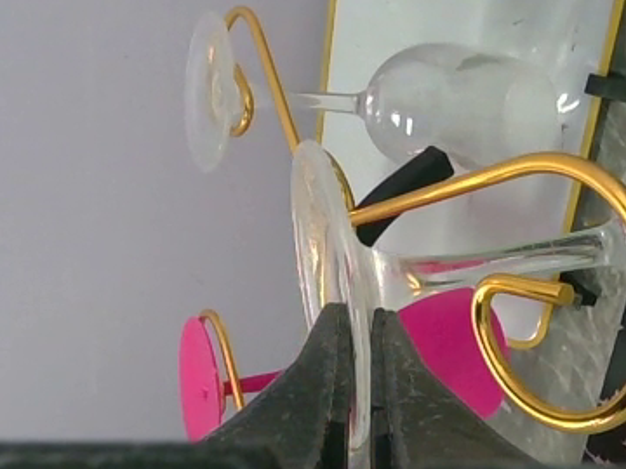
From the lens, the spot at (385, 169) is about 20.5 inches away.
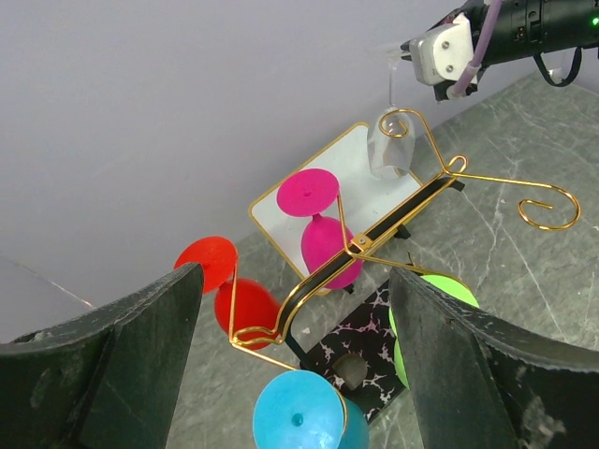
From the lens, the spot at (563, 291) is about 22.0 inches away.
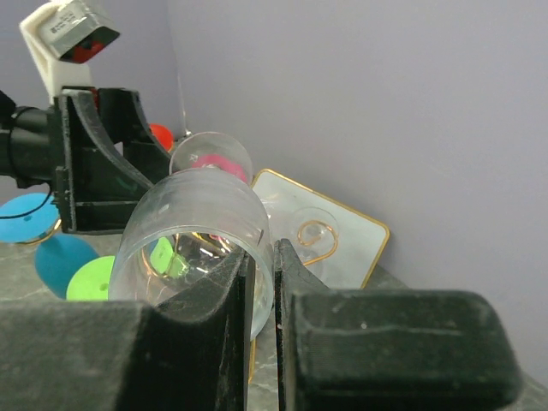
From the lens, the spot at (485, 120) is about 17.7 inches away.
